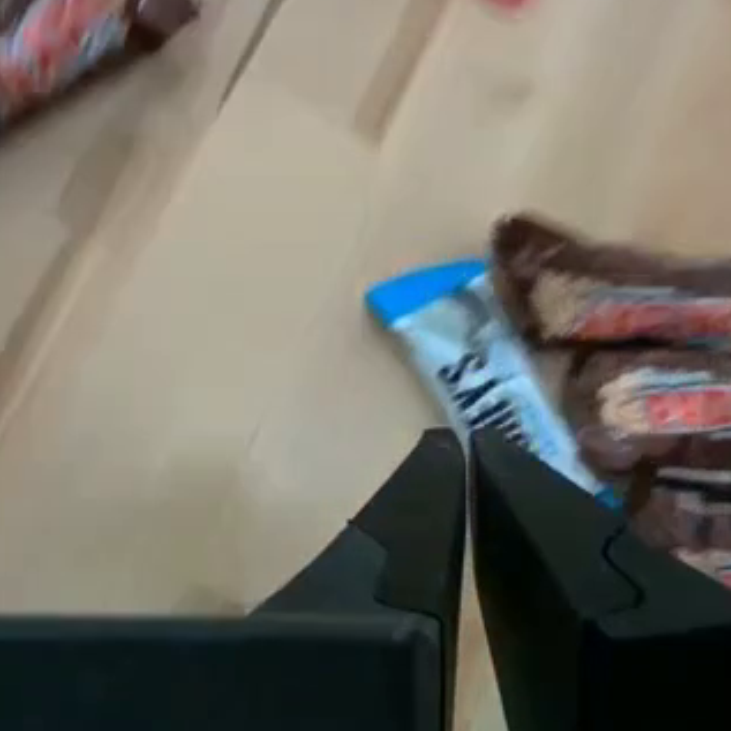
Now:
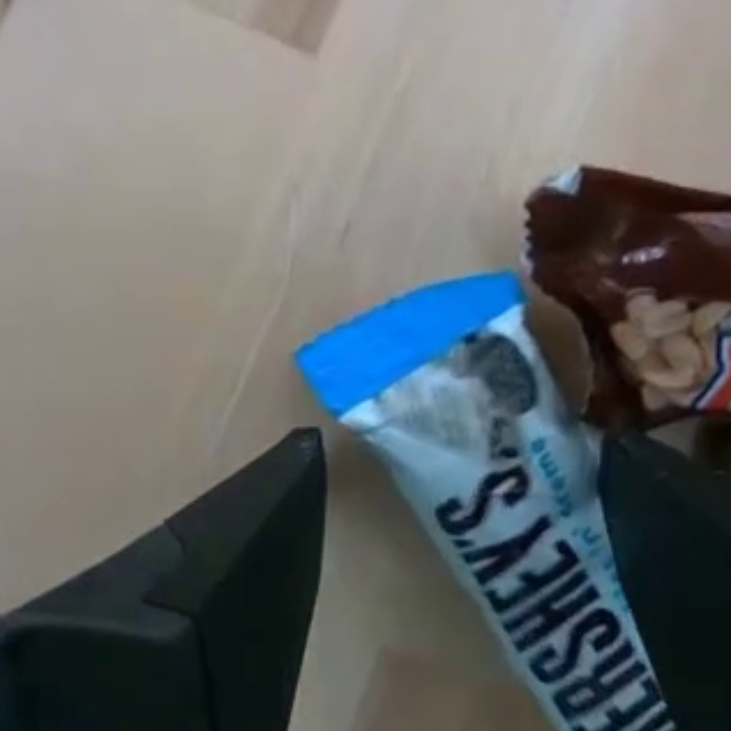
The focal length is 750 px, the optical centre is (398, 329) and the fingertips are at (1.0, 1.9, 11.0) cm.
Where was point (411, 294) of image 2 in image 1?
[430, 270]
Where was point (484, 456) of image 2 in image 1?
[464, 346]
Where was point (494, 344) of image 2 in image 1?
[469, 295]
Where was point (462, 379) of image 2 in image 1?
[454, 308]
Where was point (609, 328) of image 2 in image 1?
[527, 294]
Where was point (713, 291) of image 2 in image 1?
[581, 270]
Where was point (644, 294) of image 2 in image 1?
[548, 271]
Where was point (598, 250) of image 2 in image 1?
[524, 252]
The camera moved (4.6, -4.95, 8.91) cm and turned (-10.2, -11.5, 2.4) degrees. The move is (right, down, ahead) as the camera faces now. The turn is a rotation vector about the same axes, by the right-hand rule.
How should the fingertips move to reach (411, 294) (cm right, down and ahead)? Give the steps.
In image 1: (430, 270)
Lens distortion: small
Corrected for the turn = (430, 270) rotated by (10.2, 11.5, -2.4) degrees = (582, 123)
Disparity in x = 582 - 411 = 171 px
Pixels from centre = 582 - 398 = 184 px
Depth = (focal length * move right - pixels from centre * move ahead) / disparity = (750 * 4.6 - 184 * 8.91) / 171 = (3450 - 1639.44) / 171 = 1810.56 / 171 = 10.6 cm
Right of the camera = (x - centre x) * depth / focal length = (411 - 398) * 10.6 / 750 = 0.2 cm
Down from the camera = (y - centre y) * depth / focal length = (294 - 329) * 10.6 / 750 = -0.5 cm
From the fingertips = (right, down, depth) - fingertips = (0.2, -0.5, 10.6) - (1.0, 1.9, 11.0) = (-0.8, -2.4, -0.4) cm
Would the fingertips close on that exact spot? no
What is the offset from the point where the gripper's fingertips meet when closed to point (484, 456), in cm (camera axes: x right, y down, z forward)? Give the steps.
In image 1: (464, 346)
Lens distortion: small
Corrected for the turn = (464, 346) rotated by (10.2, 11.5, -2.4) degrees = (621, 203)
Disparity in y = 203 - 456 = -253 px
Pixels from centre = 203 - 329 = -126 px
Depth = (focal length * move down - pixels from centre * move ahead) / disparity = (750 * (-4.95) - (-126) * 8.91) / (-253) = (-3712.5 - (-1122.66)) / (-253) = -2589.84 / (-253) = 10.2 cm
Right of the camera = (x - centre x) * depth / focal length = (484 - 398) * 10.2 / 750 = 1.2 cm
Down from the camera = (y - centre y) * depth / focal length = (456 - 329) * 10.2 / 750 = 1.7 cm
From the fingertips = (right, down, depth) - fingertips = (1.2, 1.7, 10.2) - (1.0, 1.9, 11.0) = (0.2, -0.2, -0.8) cm
Would the fingertips close on that exact spot? yes
